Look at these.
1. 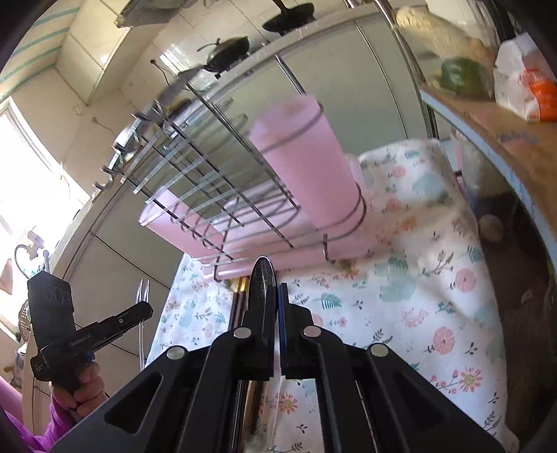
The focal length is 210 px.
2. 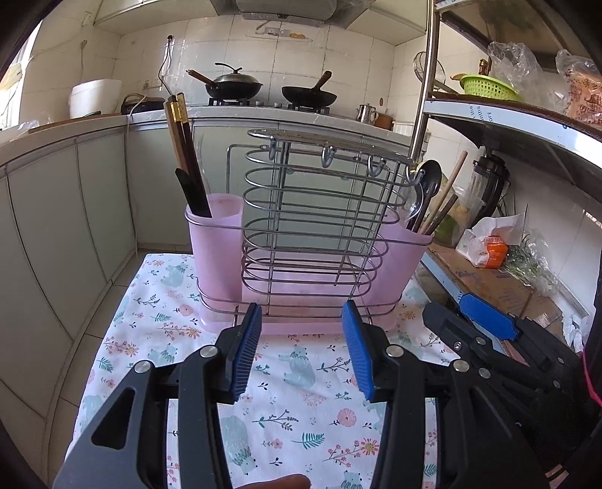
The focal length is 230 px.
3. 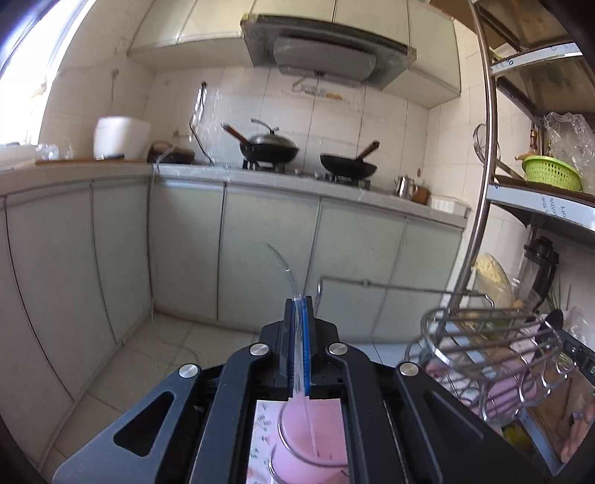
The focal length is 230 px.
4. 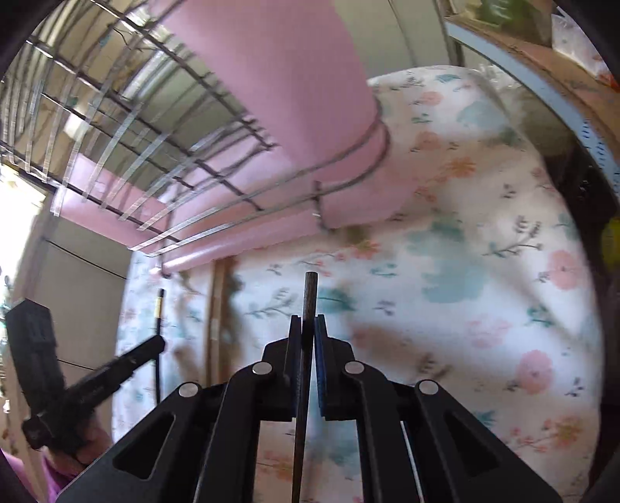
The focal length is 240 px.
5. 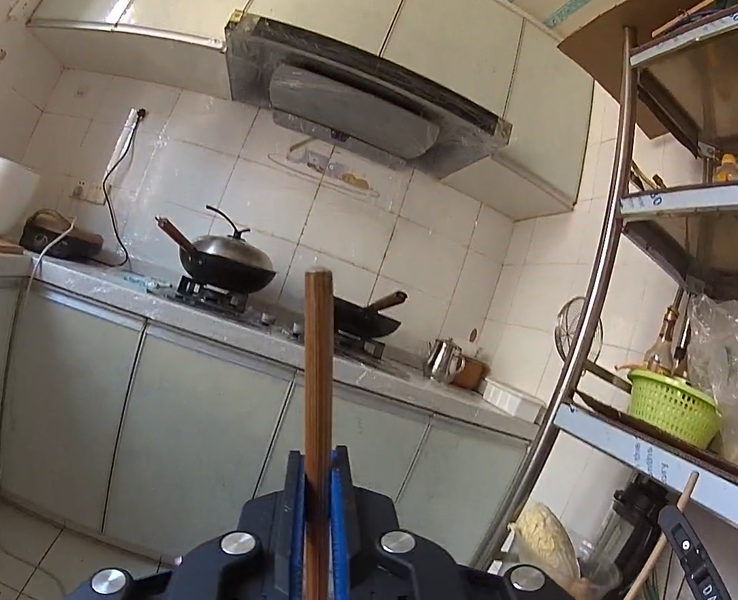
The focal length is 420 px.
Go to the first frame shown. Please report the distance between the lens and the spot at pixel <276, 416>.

0.159 m.

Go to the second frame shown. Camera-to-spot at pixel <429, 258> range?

0.518 m.

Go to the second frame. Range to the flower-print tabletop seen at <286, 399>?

0.212 m.

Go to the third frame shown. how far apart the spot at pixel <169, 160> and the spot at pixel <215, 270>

0.601 m.

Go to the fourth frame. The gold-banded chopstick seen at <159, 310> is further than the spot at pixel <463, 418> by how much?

0.143 m.

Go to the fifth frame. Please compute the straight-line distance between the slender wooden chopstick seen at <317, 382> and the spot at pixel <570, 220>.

1.556 m.

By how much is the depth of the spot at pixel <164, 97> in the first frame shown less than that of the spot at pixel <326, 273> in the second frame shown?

0.230 m.

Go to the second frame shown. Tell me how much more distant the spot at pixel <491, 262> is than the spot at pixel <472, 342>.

0.364 m.

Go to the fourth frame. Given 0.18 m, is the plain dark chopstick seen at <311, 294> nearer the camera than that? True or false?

True.

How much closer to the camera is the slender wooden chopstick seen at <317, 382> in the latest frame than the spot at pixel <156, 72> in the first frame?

1.030 m.

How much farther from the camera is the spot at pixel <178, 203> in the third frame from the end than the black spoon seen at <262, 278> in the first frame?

0.748 m.

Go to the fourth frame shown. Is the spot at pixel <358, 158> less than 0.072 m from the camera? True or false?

False.

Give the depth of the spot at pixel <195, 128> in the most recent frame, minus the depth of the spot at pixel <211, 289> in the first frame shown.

1.088 m.

